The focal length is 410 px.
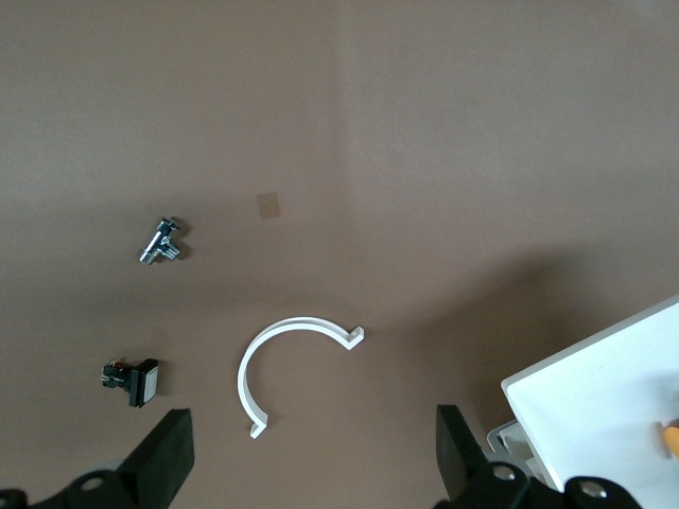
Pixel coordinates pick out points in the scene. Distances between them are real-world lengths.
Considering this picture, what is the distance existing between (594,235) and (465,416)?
29.2cm

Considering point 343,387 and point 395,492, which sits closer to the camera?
point 343,387

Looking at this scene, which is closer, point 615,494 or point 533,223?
point 615,494

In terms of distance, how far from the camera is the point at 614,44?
47.3 centimetres

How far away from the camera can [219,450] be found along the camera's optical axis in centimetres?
54.5

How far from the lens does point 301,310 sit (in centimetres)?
51.2

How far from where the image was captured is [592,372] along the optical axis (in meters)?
0.326

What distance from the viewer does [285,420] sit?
543 millimetres

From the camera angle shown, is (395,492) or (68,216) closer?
(68,216)

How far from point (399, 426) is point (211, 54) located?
51.4 centimetres

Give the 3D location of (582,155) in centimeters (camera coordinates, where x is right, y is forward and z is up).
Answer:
(29.3, 49.7, 12.7)

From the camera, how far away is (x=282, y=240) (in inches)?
19.38

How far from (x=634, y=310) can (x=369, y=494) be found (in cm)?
44.2

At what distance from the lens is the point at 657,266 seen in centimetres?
53.4

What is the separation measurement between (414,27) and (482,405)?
483 millimetres

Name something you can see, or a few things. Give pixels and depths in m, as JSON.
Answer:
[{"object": "strip", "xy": [256, 346], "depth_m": 0.501}, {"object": "drawer", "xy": [594, 404], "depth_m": 0.334}]

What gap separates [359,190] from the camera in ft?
1.597

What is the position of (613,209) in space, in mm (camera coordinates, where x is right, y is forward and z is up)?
(342, 514, 63)
